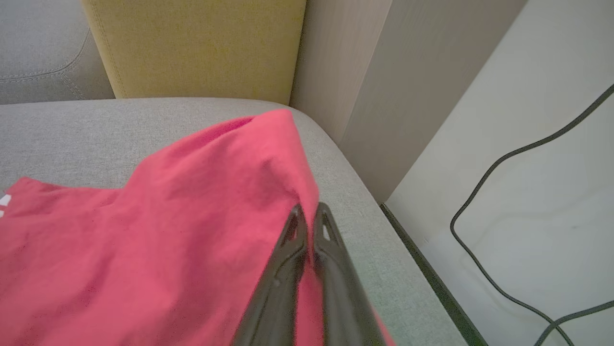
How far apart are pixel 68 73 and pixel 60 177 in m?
0.312

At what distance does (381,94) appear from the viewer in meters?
0.332

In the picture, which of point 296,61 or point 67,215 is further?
point 296,61

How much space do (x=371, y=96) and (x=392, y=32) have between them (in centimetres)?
7.8

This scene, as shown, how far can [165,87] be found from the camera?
0.353m

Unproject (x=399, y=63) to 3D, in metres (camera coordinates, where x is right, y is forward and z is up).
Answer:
(0.121, 0.304, 0.167)

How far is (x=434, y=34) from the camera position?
290 millimetres

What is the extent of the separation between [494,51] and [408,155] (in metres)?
0.214

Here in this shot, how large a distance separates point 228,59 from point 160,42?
90mm

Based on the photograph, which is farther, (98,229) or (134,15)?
(134,15)

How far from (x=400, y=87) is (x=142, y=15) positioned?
349 millimetres

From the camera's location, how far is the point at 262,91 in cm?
41.7

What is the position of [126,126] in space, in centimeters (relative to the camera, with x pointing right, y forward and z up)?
(-18.7, 23.9, 6.8)

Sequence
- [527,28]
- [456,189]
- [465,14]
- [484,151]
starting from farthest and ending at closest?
[456,189]
[484,151]
[527,28]
[465,14]

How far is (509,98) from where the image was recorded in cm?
37.2

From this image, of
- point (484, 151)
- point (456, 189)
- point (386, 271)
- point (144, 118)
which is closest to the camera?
point (386, 271)

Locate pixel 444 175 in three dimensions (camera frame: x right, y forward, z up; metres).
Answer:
(0.289, 0.494, 0.034)

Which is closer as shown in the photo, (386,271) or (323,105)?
(386,271)

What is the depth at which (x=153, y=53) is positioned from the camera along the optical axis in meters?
0.315

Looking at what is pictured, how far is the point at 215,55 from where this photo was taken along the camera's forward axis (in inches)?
13.57

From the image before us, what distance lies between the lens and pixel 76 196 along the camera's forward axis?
153mm

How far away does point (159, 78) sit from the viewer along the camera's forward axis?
342 mm

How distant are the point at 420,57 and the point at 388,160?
203mm
